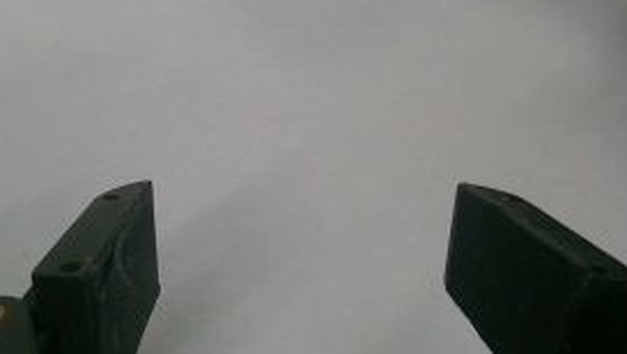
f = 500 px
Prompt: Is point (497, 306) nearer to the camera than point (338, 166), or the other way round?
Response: Point (497, 306) is nearer the lens.

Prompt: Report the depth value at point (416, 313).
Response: That's 16.9 cm.

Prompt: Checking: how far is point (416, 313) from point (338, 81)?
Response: It comes to 9.9 cm.

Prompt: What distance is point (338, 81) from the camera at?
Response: It's roughly 21.3 cm from the lens.

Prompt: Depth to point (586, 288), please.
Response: Around 7.3 cm.

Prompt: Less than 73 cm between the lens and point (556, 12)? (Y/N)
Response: Y.

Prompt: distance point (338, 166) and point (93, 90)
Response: About 9.0 cm.

